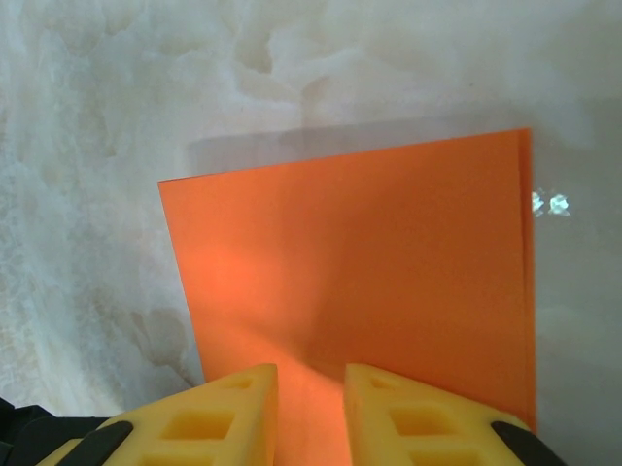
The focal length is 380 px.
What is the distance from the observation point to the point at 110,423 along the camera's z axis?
0.063 meters

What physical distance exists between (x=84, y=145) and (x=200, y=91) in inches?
3.31

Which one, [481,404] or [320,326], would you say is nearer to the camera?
[481,404]

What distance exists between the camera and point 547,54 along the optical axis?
6.1cm

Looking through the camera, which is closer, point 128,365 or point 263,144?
point 263,144

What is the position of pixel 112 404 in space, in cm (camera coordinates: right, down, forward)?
(-9.9, 8.3, 18.7)

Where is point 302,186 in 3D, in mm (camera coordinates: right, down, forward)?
(-2, -12, 91)

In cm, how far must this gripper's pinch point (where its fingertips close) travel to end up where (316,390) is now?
0.9

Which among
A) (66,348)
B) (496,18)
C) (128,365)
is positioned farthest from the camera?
(66,348)

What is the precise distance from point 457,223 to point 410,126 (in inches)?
0.85

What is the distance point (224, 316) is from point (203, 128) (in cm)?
5.7

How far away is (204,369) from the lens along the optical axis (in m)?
0.131

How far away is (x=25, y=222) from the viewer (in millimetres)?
227

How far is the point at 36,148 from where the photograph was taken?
0.199 metres

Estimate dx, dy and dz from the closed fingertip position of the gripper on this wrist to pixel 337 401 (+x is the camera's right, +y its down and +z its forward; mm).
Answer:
(6, 7, 4)

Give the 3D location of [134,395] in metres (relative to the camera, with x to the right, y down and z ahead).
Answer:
(-0.079, 0.071, 0.170)

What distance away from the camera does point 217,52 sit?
0.106 metres

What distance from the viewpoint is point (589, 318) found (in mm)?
63

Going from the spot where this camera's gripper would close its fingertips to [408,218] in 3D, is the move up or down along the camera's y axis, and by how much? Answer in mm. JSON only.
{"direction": "up", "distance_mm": 39}

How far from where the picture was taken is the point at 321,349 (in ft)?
0.317

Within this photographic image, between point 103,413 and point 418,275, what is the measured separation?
0.639ft

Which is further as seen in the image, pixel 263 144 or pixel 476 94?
pixel 263 144

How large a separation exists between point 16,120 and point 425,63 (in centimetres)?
23.6

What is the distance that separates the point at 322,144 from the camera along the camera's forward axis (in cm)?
9.0

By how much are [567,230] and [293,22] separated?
0.073 meters

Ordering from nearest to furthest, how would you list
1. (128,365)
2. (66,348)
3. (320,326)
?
(320,326) → (128,365) → (66,348)

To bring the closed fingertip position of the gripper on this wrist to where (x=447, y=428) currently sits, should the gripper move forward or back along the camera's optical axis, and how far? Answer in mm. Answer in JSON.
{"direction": "back", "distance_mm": 26}
